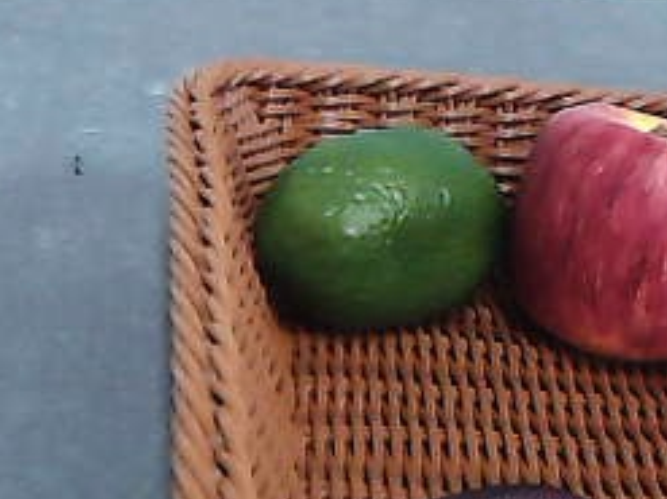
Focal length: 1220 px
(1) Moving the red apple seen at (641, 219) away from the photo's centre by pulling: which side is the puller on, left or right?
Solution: Right
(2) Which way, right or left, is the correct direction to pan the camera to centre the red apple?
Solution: Right
